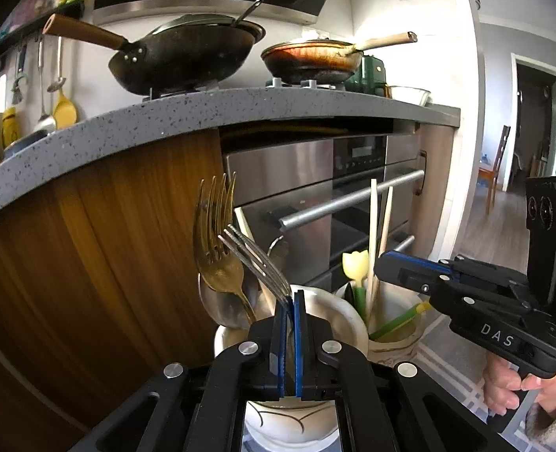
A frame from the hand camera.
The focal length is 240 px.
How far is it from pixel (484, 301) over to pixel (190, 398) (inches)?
About 5.9 in
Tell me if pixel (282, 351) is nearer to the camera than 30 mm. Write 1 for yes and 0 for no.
0
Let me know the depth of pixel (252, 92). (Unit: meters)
About 0.261 m
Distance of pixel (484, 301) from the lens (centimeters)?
About 9.4 cm
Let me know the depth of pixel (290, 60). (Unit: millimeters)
About 569 mm
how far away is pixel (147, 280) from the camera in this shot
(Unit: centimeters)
About 28.9 cm
